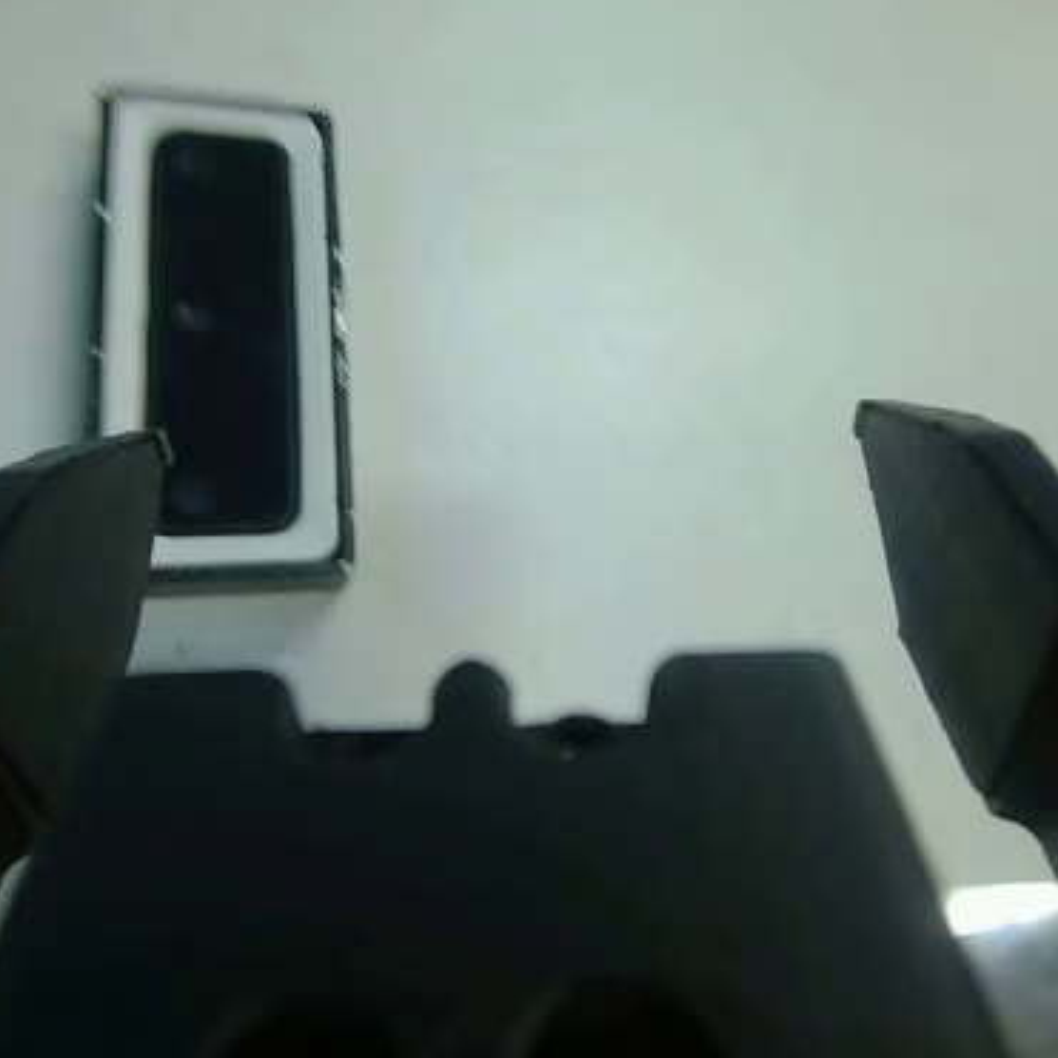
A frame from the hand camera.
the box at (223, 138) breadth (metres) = 0.05
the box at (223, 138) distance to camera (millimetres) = 192
